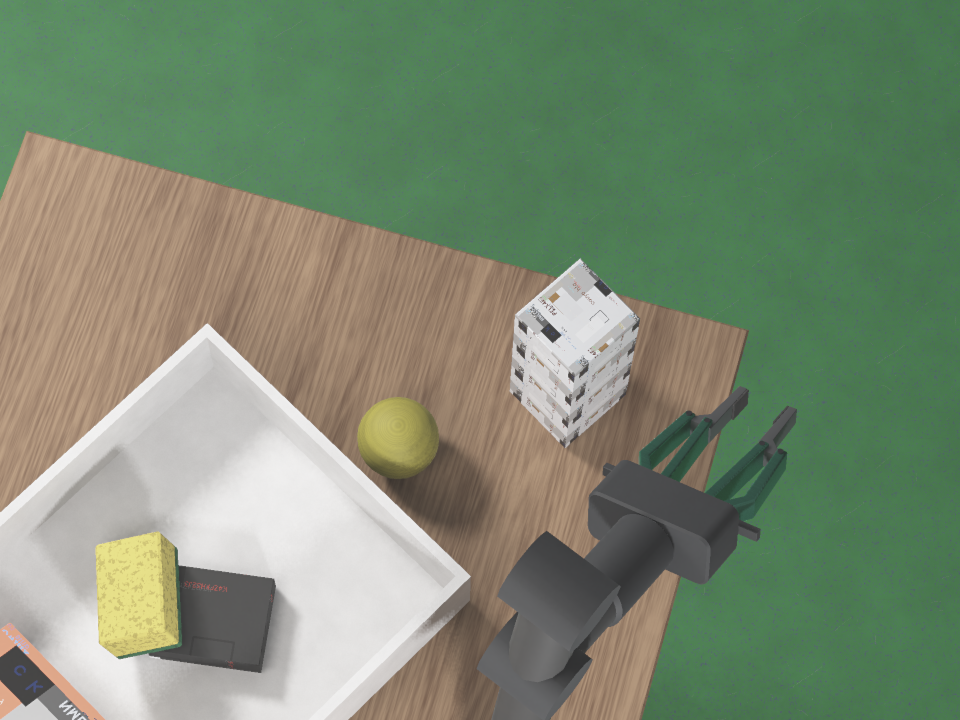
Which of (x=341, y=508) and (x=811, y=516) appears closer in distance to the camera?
(x=341, y=508)

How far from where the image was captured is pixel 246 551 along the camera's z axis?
230.5cm

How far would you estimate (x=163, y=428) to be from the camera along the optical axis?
233.9cm

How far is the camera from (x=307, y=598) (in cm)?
229.2

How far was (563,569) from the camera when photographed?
173.3 cm

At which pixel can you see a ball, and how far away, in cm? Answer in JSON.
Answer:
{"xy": [398, 438], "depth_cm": 227.3}

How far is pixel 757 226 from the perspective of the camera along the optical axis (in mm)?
3112

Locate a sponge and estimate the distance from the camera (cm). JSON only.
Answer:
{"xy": [138, 595], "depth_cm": 222.5}

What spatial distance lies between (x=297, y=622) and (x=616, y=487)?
0.421m

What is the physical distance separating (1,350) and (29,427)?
73mm

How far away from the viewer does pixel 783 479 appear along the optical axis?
3015 mm

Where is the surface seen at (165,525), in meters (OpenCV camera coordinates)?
(-0.256, 0.135, 2.311)

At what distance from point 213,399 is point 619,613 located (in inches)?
22.18

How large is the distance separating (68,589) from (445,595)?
1.030 ft

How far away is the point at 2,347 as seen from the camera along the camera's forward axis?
2.364m

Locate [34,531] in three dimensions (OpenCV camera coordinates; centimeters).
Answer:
(-36.3, 14.0, 230.8)

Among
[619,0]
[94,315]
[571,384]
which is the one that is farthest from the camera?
[619,0]

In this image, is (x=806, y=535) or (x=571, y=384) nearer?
(x=571, y=384)

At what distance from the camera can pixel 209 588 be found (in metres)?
2.268
